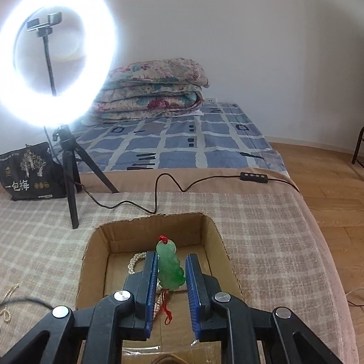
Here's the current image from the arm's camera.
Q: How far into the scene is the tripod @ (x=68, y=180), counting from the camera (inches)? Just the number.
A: 14.0
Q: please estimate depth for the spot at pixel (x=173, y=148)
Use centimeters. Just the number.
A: 69.5
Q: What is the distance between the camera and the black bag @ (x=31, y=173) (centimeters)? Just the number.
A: 41.9
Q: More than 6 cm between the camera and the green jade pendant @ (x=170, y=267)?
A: yes
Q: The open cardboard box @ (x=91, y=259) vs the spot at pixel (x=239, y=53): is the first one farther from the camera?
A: no
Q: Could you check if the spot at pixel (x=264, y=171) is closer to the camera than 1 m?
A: yes
